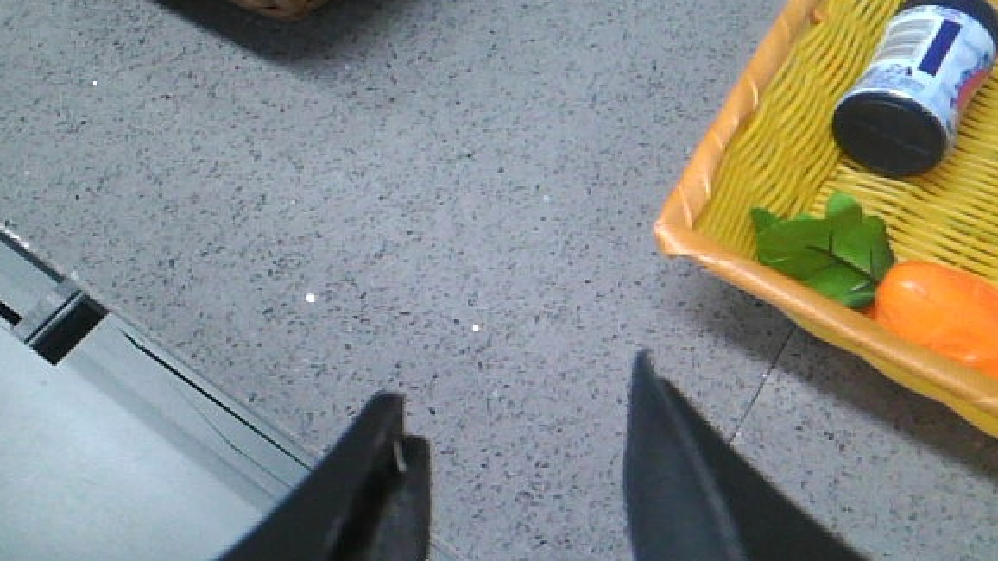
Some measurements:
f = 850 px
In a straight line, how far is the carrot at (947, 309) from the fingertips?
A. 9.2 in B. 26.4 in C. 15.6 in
A.

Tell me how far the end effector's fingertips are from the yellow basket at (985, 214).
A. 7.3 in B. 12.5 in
B.

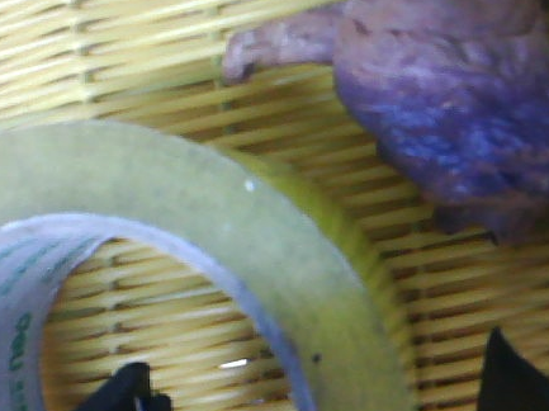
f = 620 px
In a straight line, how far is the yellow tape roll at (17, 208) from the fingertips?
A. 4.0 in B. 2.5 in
B.

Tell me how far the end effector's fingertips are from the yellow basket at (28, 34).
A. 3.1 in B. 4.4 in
B.

